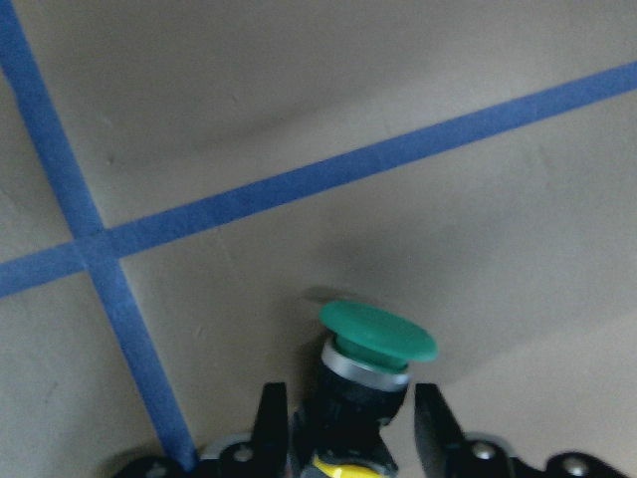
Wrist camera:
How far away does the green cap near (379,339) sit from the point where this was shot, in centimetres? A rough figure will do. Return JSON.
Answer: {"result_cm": 13}
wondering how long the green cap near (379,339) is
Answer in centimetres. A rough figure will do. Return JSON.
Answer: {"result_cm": 4}
